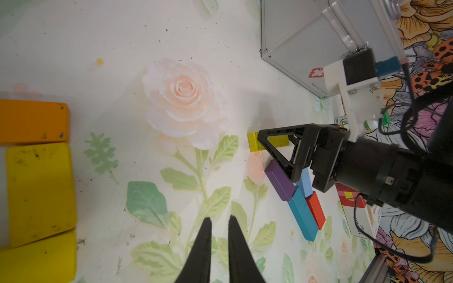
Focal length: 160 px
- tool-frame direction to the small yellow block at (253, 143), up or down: down
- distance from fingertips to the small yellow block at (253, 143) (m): 0.164
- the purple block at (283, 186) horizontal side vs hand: right
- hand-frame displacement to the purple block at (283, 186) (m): right: 0.101 / down: 0.095 / forward: 0.135
